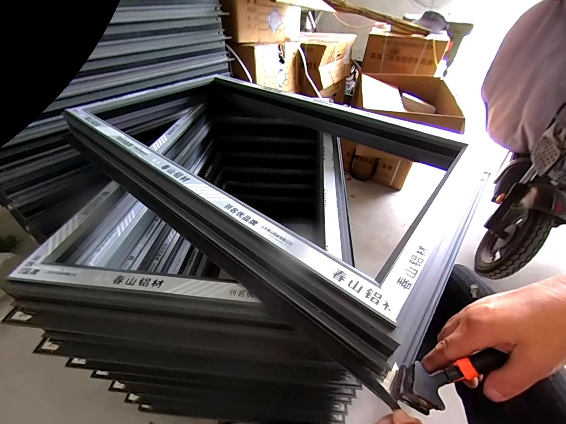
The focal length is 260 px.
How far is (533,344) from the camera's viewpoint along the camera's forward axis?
0.22 m

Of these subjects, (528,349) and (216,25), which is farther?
(216,25)

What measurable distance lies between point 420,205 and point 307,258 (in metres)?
1.23

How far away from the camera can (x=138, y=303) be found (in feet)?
1.17

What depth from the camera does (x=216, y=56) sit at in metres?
1.07

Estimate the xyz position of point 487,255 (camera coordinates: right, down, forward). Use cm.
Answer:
(83.9, 18.0, 104.8)

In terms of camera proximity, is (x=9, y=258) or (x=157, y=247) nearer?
(x=157, y=247)

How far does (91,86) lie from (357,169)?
4.539 ft

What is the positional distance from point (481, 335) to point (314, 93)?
54.64 inches

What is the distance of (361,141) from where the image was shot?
67.9cm

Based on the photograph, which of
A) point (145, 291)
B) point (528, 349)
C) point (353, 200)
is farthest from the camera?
point (353, 200)

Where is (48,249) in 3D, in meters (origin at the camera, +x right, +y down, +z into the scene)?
(-0.363, 0.058, 0.397)

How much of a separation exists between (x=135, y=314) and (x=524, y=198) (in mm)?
1311

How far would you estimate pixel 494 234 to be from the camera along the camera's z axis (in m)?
1.04

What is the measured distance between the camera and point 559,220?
0.84 metres

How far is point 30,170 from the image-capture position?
71.2cm

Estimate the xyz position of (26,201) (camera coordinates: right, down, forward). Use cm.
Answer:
(-73.9, -3.1, 73.6)

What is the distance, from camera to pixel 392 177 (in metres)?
1.54

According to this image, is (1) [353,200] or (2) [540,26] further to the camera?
(1) [353,200]

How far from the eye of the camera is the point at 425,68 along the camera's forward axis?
1614mm

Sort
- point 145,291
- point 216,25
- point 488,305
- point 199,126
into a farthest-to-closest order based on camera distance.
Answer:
point 216,25 → point 199,126 → point 145,291 → point 488,305

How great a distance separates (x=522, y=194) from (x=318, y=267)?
113.2cm

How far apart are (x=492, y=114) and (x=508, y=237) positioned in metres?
0.59
